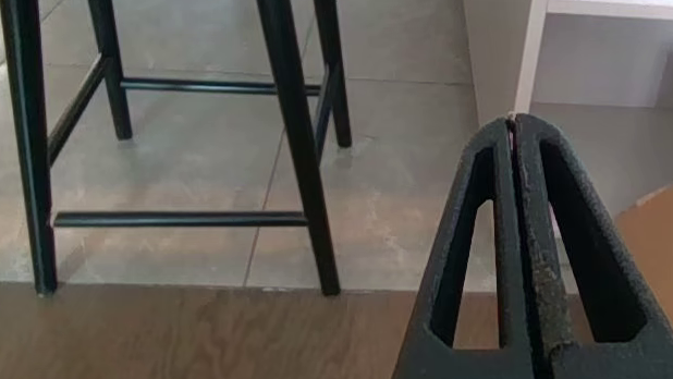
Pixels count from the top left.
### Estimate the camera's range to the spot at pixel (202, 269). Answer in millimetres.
About 1123 mm.

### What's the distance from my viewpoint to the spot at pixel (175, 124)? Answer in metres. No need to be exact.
Roughly 1.42 m.

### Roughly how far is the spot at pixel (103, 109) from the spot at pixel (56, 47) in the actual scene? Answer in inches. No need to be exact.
I get 12 in.

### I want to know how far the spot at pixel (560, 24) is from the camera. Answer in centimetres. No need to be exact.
Approximately 115 cm.

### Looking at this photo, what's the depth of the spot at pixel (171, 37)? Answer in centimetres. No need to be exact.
The camera is 171 cm from the spot at pixel (171, 37).

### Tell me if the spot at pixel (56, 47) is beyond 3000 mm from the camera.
No.

